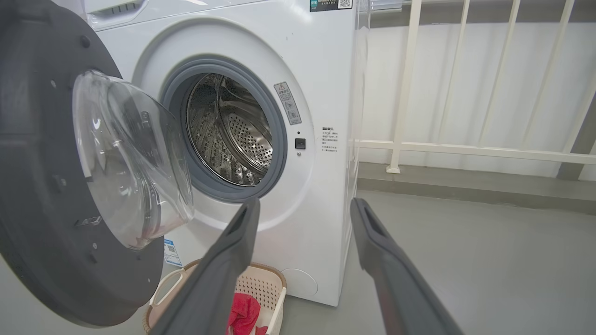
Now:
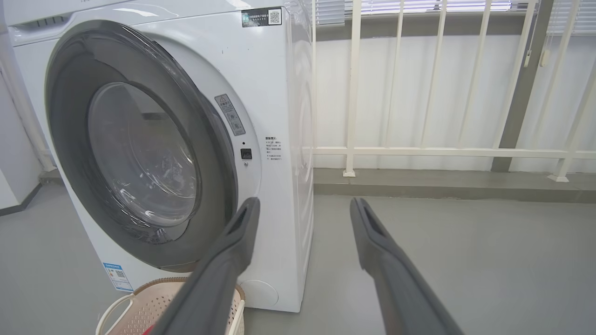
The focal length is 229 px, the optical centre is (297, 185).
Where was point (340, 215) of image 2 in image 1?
[381, 213]
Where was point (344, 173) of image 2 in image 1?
[388, 169]
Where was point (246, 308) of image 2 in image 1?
[286, 295]
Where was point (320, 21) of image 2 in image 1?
[374, 7]
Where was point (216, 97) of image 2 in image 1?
[275, 85]
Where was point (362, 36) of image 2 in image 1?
[421, 23]
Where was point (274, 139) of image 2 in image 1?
[332, 130]
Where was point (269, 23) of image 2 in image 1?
[338, 7]
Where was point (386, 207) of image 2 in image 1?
[430, 208]
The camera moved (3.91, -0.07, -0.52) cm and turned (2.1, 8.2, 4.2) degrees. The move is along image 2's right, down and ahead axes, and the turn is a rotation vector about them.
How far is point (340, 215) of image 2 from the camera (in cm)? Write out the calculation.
Same point in image 1: (381, 213)
Lens distortion: small
Without the rotation = (381, 213) rotated by (-2.1, -8.2, -4.2) degrees = (348, 215)
Disparity in x = 348 - 340 = 8 px, too small to triangulate
Estimated depth ≈ 114.8 cm
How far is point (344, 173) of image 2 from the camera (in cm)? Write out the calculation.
Same point in image 1: (388, 169)
Lens distortion: small
Without the rotation = (388, 169) rotated by (-2.1, -8.2, -4.2) degrees = (351, 173)
Disparity in x = 351 - 344 = 7 px, too small to triangulate
Estimated depth ≈ 142.4 cm
